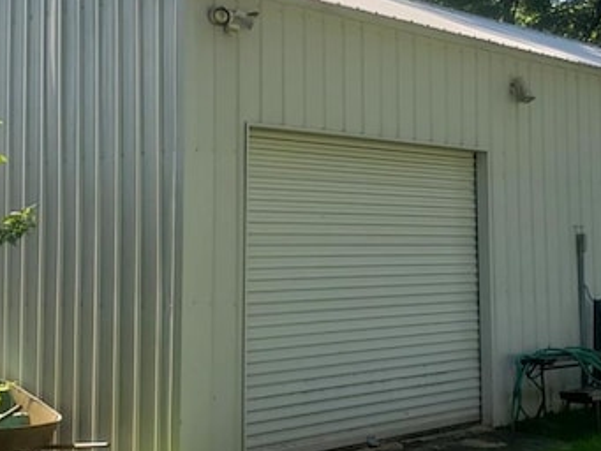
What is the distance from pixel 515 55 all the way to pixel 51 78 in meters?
4.39

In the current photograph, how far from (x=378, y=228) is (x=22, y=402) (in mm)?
3157

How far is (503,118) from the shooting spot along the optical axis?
10042 millimetres

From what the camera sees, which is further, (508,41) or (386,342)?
(508,41)

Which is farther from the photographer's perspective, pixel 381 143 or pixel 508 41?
pixel 508 41

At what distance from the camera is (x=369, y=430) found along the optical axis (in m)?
8.74

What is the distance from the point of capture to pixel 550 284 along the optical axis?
10.5 meters

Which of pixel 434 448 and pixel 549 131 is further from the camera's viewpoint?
pixel 549 131

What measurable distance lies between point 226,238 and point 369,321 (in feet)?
6.18

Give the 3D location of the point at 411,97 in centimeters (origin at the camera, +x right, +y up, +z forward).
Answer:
(95, 109, 906)

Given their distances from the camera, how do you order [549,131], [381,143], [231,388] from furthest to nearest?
[549,131], [381,143], [231,388]

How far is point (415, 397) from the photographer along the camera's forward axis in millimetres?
9221

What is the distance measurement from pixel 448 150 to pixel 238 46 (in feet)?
9.04

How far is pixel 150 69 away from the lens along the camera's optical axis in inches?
295

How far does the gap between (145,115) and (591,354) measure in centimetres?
509

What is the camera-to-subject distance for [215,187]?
24.5 ft

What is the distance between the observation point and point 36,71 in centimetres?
839

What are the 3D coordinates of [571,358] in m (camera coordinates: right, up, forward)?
(2.58, -1.26, 10.14)

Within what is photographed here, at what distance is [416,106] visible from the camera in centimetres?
913

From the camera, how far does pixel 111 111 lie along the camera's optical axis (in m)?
7.75

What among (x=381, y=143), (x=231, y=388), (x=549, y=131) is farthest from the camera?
(x=549, y=131)

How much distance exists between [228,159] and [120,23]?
4.20 ft

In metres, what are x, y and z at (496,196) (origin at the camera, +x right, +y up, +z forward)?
(1.83, 0.27, 9.94)
